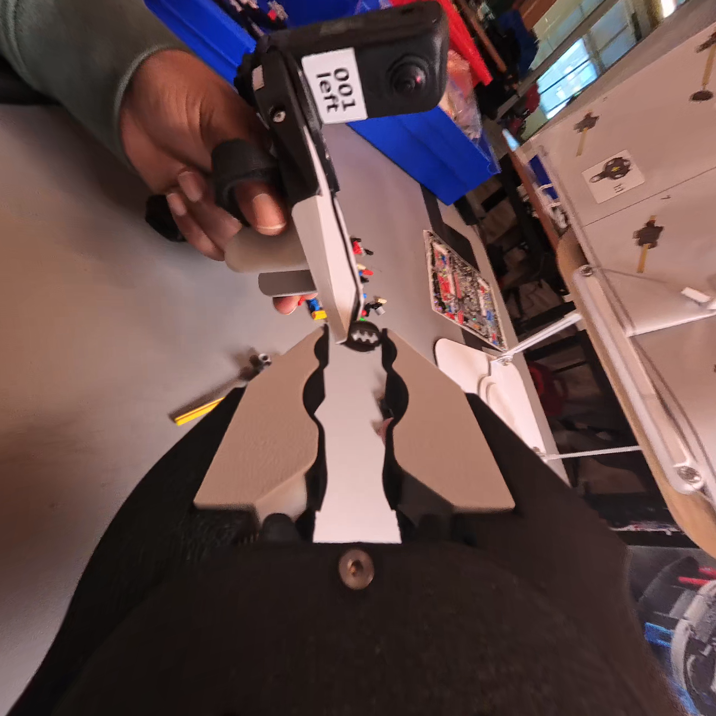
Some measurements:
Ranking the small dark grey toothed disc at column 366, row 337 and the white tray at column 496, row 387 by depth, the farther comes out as the white tray.
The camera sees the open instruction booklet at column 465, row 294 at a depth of 0.50 m.
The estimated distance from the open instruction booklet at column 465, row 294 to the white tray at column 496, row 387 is 0.17 m.
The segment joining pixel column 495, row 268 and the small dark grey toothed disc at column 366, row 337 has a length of 2.08 m.
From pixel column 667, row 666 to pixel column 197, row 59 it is 0.66 m.
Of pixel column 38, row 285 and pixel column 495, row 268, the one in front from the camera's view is pixel column 38, row 285.
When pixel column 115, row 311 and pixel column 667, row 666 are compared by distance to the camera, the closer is pixel column 115, row 311.
